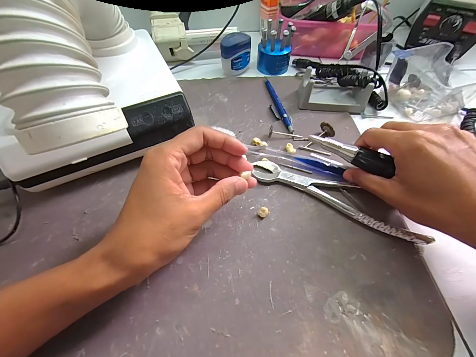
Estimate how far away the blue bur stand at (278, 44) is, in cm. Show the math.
Edges: (280, 19), (269, 75)
True size ≈ 10.1 cm
Apparent size = √((280 - 269)² + (75 - 19)²) = 57 px
Focal length ≈ 210 px
Distance = focal length × true size / apparent size = 210 × 10.1 / 57 = 37.2 cm
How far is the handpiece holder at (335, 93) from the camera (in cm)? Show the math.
Edges: (298, 87), (367, 105)
True size ≈ 11.0 cm
Apparent size = √((367 - 298)² + (105 - 87)²) = 71 px
Distance = focal length × true size / apparent size = 210 × 11.0 / 71 = 32.5 cm
